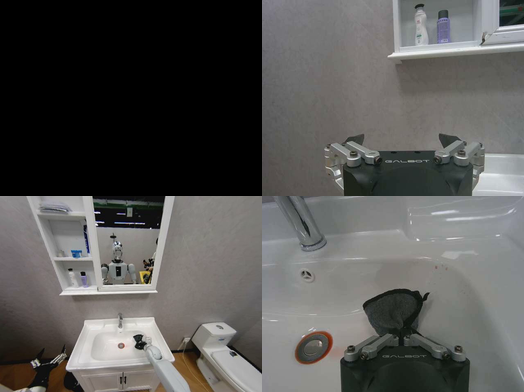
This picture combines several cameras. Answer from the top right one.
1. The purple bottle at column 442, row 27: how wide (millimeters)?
43 mm.
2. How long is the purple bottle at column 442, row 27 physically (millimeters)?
116 mm.
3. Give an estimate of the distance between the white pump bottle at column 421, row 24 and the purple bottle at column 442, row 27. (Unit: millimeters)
75 mm.
